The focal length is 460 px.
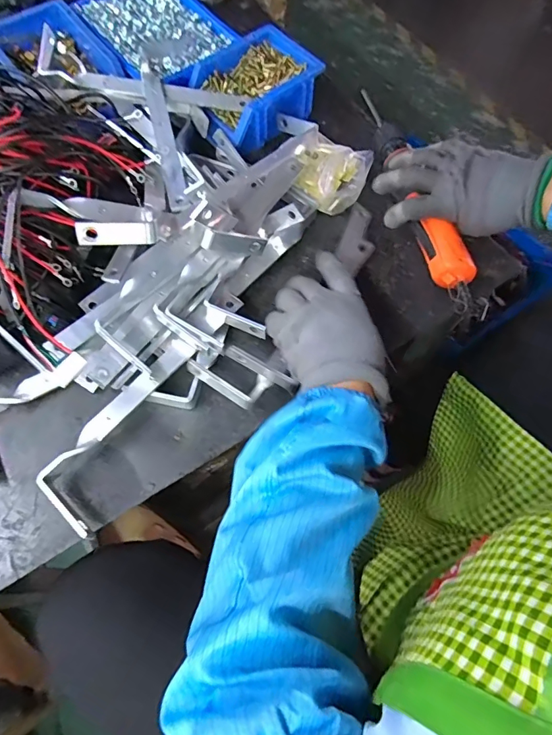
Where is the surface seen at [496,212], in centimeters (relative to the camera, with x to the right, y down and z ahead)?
(22.1, -15.6, 45.3)

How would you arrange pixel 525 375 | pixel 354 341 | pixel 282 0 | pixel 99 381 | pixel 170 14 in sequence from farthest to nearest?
pixel 282 0
pixel 170 14
pixel 525 375
pixel 99 381
pixel 354 341

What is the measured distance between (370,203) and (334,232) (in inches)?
2.11

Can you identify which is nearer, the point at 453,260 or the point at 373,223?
the point at 453,260

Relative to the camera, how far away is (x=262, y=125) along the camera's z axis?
1.766ft

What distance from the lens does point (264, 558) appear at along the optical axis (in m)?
0.28

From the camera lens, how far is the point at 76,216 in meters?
0.42

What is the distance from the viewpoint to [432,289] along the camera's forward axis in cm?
50.1

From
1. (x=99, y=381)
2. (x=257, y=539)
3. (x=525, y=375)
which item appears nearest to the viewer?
(x=257, y=539)

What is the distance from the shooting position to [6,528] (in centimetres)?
40.1

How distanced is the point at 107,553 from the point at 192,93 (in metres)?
0.51

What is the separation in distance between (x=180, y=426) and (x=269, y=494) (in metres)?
0.16

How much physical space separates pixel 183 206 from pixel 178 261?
0.183ft

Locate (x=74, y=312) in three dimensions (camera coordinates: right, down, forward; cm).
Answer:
(-20.3, -5.5, 45.9)

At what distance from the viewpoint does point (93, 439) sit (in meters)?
0.41

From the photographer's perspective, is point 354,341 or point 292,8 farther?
point 292,8

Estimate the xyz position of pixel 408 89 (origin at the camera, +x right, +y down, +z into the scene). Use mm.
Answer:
(505, -1063, 1711)

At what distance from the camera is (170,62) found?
56.4 cm

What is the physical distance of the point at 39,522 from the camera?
1.326 feet

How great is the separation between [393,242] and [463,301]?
0.11 m

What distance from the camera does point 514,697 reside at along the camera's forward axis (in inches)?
6.85

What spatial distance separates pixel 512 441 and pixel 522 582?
1.027 feet

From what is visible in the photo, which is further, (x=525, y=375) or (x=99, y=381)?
(x=525, y=375)
